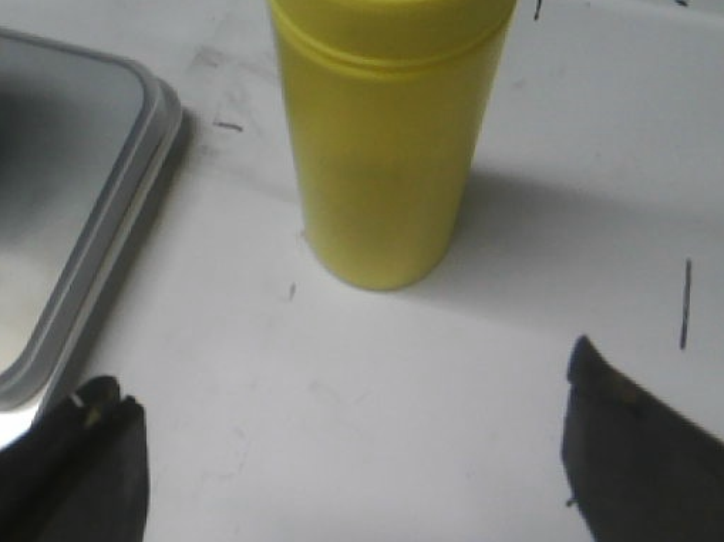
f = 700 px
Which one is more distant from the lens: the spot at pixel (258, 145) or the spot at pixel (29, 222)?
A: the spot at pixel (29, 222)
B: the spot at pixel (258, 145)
B
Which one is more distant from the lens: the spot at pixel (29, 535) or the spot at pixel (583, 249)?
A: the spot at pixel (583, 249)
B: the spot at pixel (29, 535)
A
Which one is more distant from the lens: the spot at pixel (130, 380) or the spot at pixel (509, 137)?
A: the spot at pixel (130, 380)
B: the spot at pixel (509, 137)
B
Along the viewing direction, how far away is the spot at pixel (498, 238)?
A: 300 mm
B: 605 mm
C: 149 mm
A
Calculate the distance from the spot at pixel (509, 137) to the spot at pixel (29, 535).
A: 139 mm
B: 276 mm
B
